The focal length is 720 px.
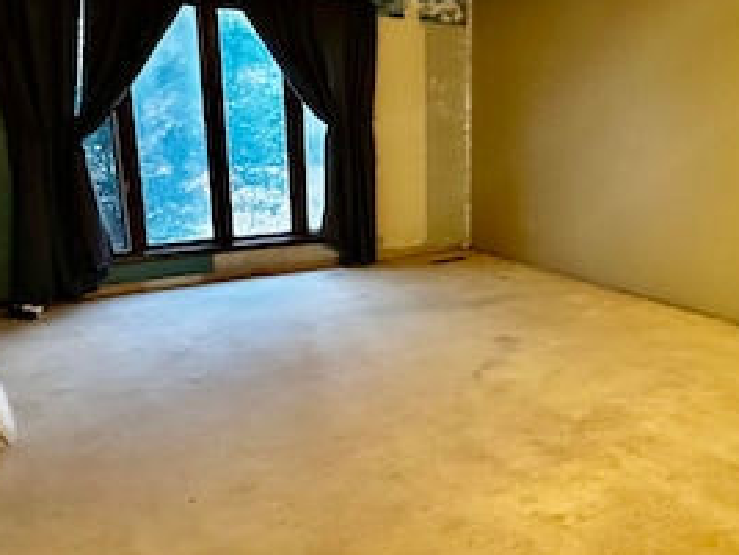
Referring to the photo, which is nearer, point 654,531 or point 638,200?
point 654,531

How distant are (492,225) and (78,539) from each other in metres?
4.31

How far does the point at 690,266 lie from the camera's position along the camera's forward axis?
14.3 ft

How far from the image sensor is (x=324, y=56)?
5.43 meters

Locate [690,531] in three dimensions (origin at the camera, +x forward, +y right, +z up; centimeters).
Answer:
(211, 102, -81)

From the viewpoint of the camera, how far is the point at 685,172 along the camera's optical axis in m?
4.31

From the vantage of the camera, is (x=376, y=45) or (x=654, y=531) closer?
(x=654, y=531)

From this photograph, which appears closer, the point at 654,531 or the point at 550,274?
the point at 654,531

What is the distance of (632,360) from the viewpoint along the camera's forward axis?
11.6ft

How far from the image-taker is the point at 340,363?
12.3 ft

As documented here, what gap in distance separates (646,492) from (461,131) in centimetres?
431

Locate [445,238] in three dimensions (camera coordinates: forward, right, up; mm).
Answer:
(6329, 724, 336)

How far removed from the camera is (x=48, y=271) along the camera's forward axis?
4895mm

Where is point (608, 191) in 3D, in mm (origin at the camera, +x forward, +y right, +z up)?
(4921, 1730, 613)

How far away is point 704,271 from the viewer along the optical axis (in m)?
4.27

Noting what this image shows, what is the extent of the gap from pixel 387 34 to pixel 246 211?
1743 mm

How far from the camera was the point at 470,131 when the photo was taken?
6150mm

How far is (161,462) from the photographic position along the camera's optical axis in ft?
9.41

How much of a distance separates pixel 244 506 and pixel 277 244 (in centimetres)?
333

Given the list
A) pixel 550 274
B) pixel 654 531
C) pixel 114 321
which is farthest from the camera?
pixel 550 274

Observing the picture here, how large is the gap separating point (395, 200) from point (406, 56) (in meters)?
1.15

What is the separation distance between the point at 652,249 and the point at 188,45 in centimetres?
340

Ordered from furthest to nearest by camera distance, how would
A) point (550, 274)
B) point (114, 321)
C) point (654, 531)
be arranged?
point (550, 274)
point (114, 321)
point (654, 531)
